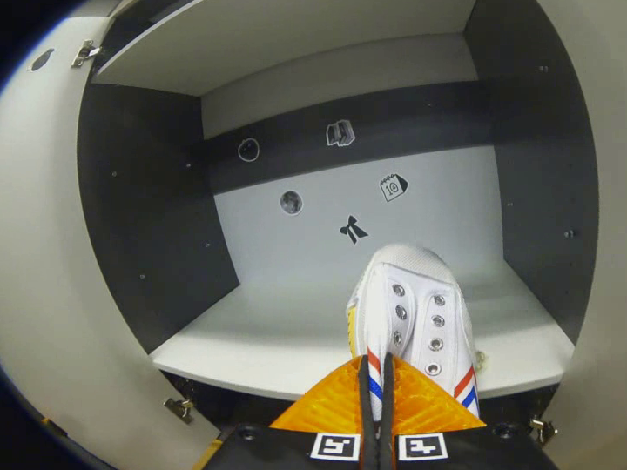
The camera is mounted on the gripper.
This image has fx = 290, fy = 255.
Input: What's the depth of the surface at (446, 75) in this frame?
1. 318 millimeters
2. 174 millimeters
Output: 1.
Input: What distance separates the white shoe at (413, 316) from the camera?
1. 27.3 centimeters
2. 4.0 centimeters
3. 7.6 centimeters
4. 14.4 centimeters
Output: 4.
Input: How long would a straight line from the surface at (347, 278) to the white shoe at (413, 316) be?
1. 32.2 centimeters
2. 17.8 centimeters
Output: 1.
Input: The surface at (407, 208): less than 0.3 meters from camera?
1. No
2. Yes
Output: 1.
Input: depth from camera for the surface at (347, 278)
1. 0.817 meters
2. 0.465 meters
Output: 2.
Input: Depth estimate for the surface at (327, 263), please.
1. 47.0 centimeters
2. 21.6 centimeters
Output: 1.
